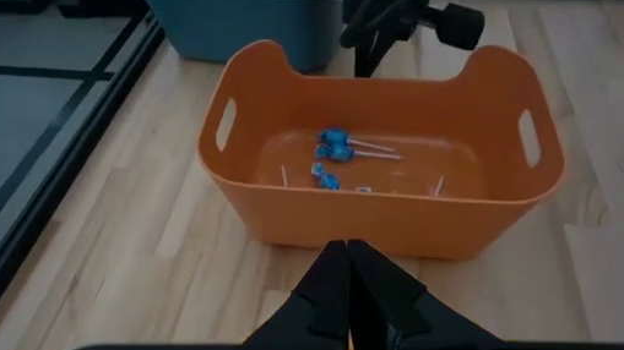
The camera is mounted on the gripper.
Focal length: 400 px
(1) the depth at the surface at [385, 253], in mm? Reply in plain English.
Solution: In this image, the depth of the surface at [385, 253] is roughly 371 mm.
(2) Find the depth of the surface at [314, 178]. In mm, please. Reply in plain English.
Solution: Along the camera's viewing axis, the surface at [314, 178] is 428 mm out.
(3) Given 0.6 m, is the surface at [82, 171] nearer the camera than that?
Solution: yep
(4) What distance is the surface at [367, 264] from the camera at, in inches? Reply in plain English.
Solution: Measured from the camera, the surface at [367, 264] is 3.4 in away.
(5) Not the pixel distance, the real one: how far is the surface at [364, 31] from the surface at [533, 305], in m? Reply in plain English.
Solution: Going straight from the surface at [364, 31] to the surface at [533, 305] covers 0.285 m.
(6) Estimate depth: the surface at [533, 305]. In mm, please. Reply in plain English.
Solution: The camera sees the surface at [533, 305] at a depth of 338 mm.
